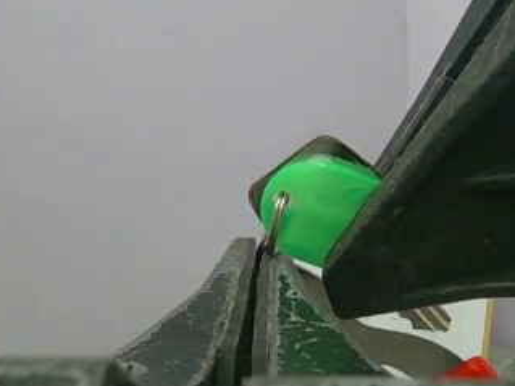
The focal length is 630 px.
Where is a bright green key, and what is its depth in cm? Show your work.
Position in the image: (328, 189)
Edge pixels: (278, 248), (339, 158)
Size in pixels = √((339 - 278)² + (248 - 158)²) = 109 px
Real size ≈ 2.4 cm
Depth = focal length · real size / size in pixels = 630 · 2.4 / 109 = 13.9 cm
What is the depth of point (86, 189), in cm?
69.8
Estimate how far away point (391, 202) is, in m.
0.113
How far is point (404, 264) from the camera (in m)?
0.119
